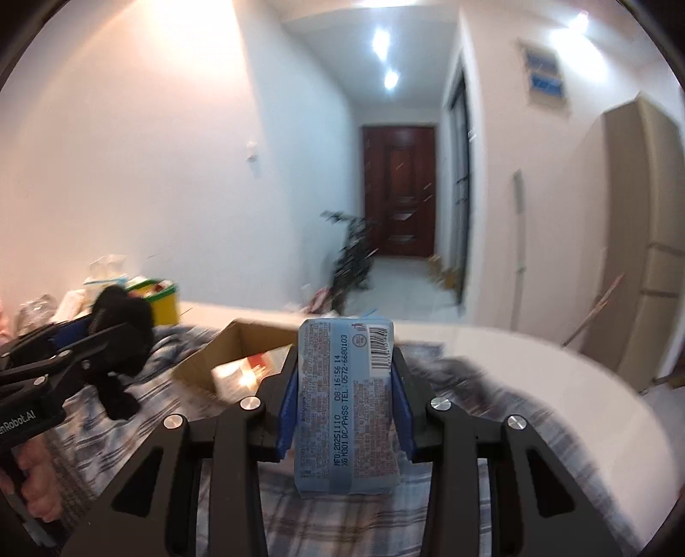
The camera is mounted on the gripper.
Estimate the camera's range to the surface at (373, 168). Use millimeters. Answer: 3831
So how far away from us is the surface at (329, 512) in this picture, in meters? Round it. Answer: 0.17
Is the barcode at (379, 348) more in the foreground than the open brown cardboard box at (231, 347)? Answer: yes
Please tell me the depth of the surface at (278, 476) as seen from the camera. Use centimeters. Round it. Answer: 20
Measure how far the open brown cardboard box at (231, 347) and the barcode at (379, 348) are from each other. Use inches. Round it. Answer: 11
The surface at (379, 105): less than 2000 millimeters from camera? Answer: no
